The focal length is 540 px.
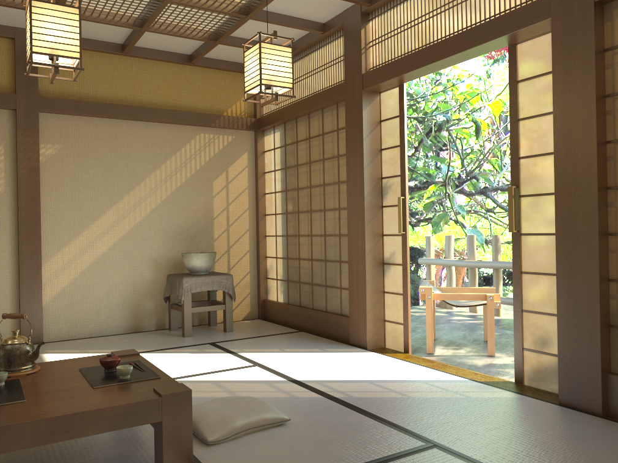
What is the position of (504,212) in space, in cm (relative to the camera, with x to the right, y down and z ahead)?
(356, -34, 983)

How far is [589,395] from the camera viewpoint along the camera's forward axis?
295 centimetres

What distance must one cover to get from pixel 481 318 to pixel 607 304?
386 cm

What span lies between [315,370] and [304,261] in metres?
1.86

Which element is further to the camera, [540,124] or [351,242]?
[351,242]

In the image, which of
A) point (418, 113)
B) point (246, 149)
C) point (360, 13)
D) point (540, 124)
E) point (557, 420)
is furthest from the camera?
point (418, 113)

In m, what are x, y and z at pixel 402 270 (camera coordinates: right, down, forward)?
(0.78, 0.33, 4.51)

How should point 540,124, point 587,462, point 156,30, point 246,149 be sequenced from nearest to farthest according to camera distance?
1. point 587,462
2. point 540,124
3. point 156,30
4. point 246,149

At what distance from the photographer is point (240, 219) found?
20.8ft

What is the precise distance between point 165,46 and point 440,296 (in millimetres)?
3783

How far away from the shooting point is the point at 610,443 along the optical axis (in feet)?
8.27

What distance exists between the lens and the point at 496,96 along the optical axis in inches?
389

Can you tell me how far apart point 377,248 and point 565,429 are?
2274mm

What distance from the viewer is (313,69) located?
215 inches

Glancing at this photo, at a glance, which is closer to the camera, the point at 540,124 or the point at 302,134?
the point at 540,124

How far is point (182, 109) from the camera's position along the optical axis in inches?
235

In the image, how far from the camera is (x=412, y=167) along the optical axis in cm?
1058

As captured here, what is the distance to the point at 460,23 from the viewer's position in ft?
12.5

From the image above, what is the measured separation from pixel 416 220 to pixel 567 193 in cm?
754

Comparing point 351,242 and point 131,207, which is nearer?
point 351,242

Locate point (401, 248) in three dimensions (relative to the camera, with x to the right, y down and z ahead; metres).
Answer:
(0.78, 0.14, 4.54)

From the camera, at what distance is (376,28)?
4605mm

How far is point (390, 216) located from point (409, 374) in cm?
143
